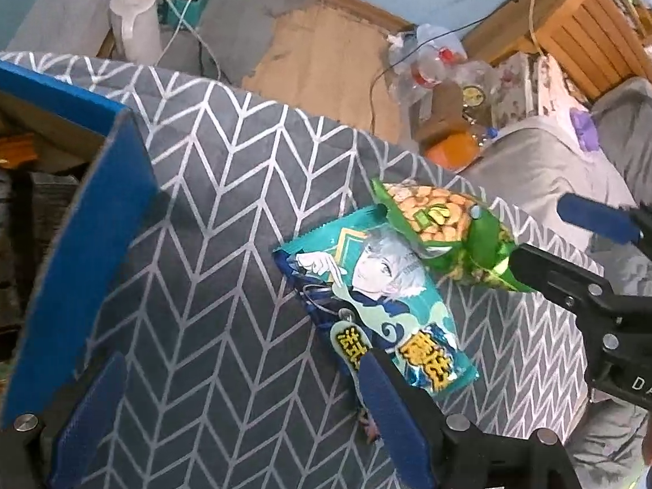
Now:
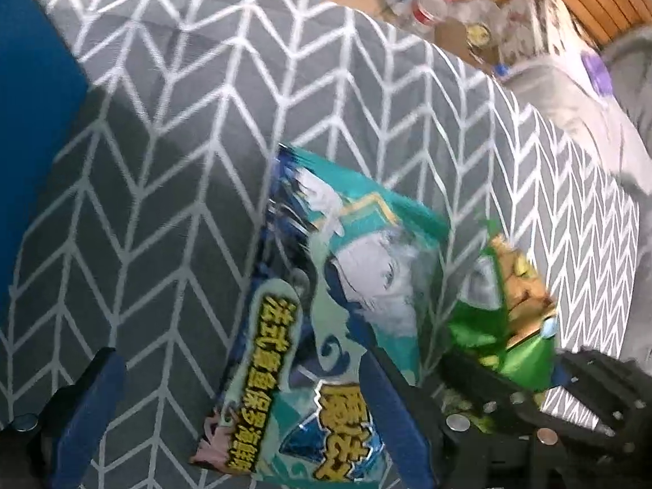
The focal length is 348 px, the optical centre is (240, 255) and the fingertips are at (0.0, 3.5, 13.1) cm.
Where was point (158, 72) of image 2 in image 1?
[210, 184]
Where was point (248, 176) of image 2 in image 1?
[273, 271]
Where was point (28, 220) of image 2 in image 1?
[107, 289]
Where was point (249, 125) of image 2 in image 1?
[275, 232]
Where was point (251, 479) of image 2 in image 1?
[262, 484]
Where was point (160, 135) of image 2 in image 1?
[211, 236]
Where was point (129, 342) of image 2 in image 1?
[181, 384]
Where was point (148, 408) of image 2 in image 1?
[191, 430]
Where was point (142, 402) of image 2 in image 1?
[187, 426]
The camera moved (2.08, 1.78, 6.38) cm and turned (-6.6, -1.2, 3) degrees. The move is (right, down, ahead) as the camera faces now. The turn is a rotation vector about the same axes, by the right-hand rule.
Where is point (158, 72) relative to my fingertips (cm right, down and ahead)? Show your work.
Match in image 1: (210, 184)
Lens distortion: too large to triangulate
Depth ≈ 14.1 cm
Right of the camera ≈ -3.8 cm
Down from the camera ≈ -8.4 cm
From the fingertips = (right, down, depth) − fingertips = (-3.8, -8.4, 14.1) − (0.0, 3.5, 13.1) = (-3.8, -11.9, 1.0) cm
Between the fingers? no
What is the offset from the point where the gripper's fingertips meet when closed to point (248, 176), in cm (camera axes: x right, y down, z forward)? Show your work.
Match in image 1: (273, 271)
Lens distortion: small
With the camera's turn undone = (273, 271) rotated by (6.6, 1.2, -3) degrees = (280, 229)
Shift in y = 229 − 176 = 53 px
Pixels from centre = 229 − 255 = -26 px
Depth = (focal length × move down − pixels from centre × move ahead) ÷ shift = (348 × 1.78 − (-26) × 6.38) ÷ 53 = (619.44 − (-165.88)) ÷ 53 = 785.32 ÷ 53 = 14.8 cm
Right of the camera = (x − centre x) × depth ÷ focal length = (248 − 240) × 14.8 ÷ 348 = 0.3 cm
Down from the camera = (y − centre y) × depth ÷ focal length = (176 − 255) × 14.8 ÷ 348 = -3.4 cm
From the fingertips = (right, down, depth) − fingertips = (0.3, -3.4, 14.8) − (0.0, 3.5, 13.1) = (0.3, -6.9, 1.7) cm
Between the fingers? no
